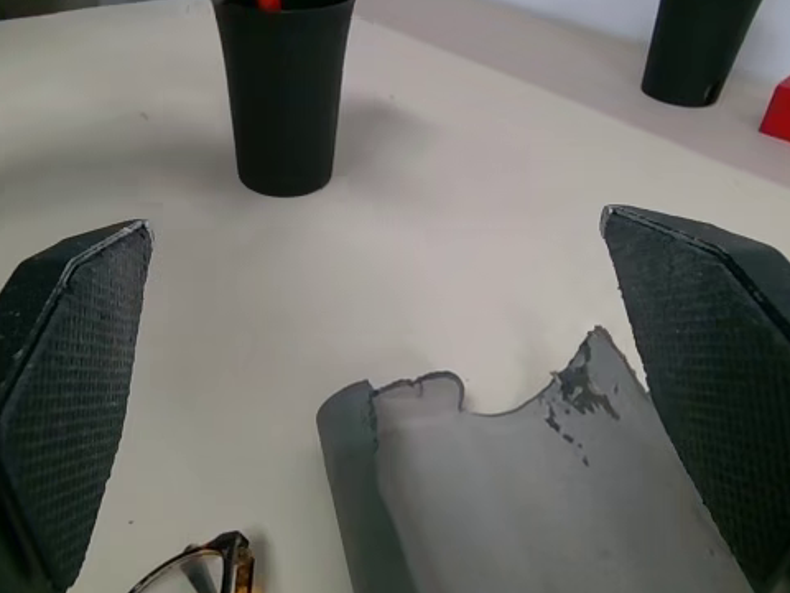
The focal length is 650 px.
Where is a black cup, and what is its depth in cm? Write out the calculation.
Pixel: (290, 88)
Opposite edges: (227, 77), (340, 92)
Span in the image = √((340 - 227)² + (92 - 77)²) = 114 px
Physical span ≈ 6.5 cm
Depth = focal length × physical span / span in the image = 650 × 6.5 / 114 = 37.1 cm
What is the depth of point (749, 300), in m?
0.068
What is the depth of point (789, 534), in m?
0.062
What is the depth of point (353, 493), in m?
0.202
